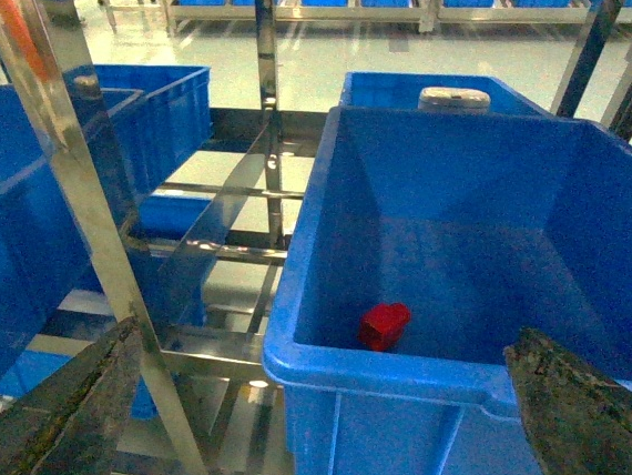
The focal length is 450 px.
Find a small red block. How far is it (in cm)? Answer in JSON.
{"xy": [384, 322], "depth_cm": 45.6}
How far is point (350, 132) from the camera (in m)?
0.645
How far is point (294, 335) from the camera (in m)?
0.255
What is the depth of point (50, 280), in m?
0.508
